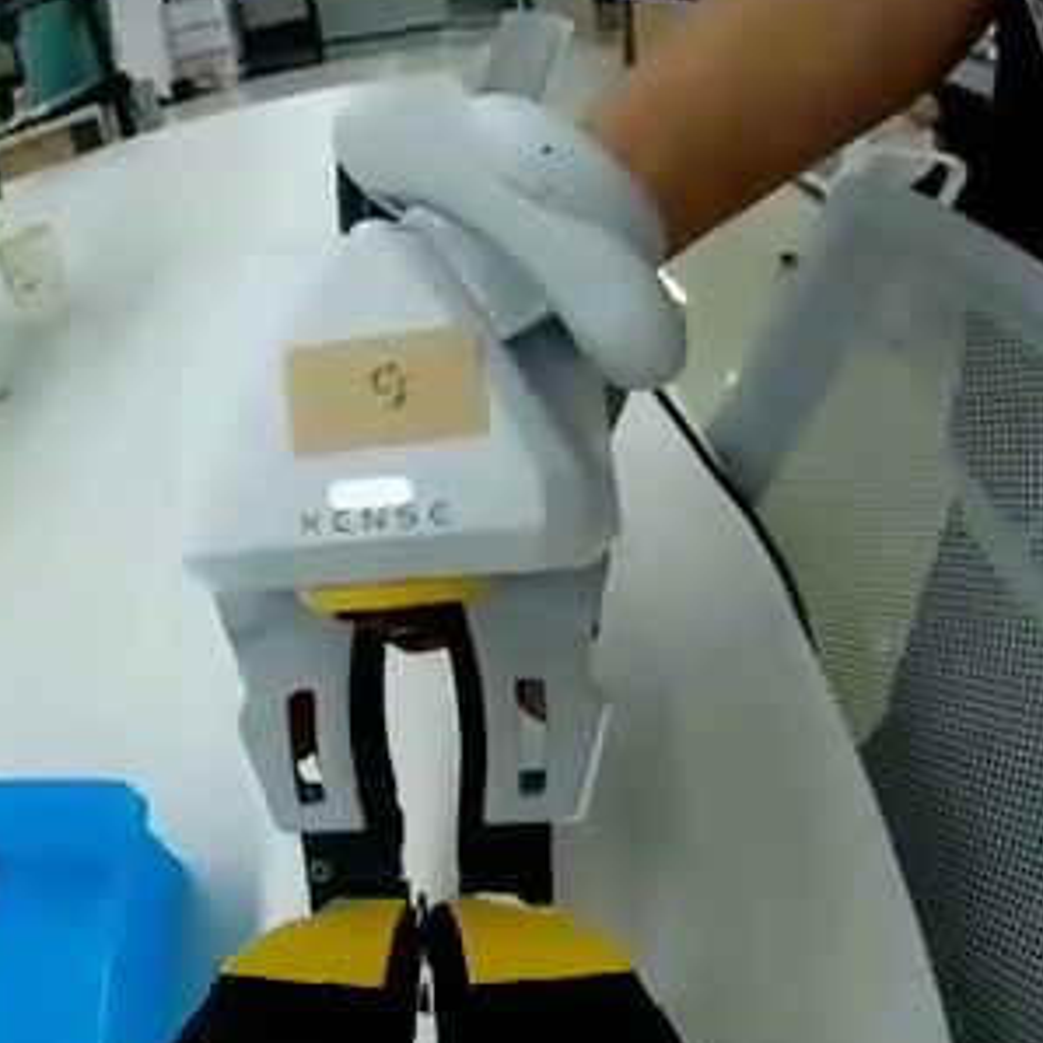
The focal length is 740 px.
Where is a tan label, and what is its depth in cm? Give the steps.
Pixel: (372, 390)
Opposite edges: (289, 403), (480, 378)
Size in the image = √((480 − 289)² + (403 − 378)²) = 193 px
Actual size ≈ 2.4 cm
Distance from the camera = focal length × actual size ÷ size in the image = 740 × 2.4 ÷ 193 = 9.2 cm
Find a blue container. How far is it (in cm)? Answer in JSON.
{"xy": [5, 950], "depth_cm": 21.6}
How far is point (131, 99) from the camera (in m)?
1.413
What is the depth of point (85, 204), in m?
0.962
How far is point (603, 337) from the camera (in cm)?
9.3
